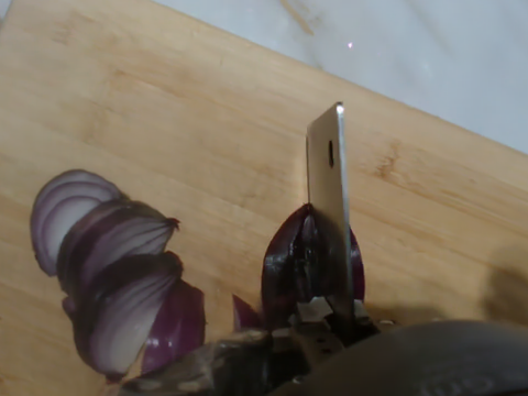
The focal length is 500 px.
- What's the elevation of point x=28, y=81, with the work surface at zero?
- 0.017 m.
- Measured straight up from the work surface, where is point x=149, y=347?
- 0.036 m.
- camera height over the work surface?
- 0.263 m.
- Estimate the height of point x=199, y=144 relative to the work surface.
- 0.017 m.
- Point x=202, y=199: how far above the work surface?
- 0.016 m.
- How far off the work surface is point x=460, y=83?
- 0.000 m.
